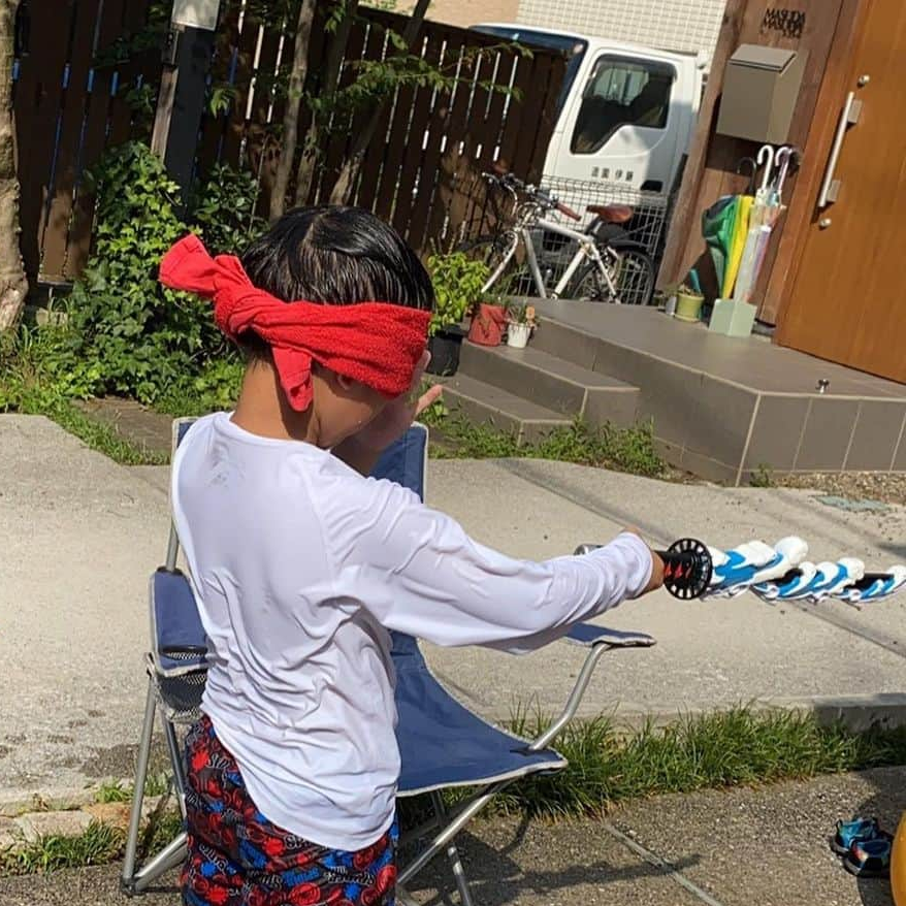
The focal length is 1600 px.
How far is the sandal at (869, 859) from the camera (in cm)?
414.5
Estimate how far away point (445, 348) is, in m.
8.664
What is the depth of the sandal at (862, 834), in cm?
422.3
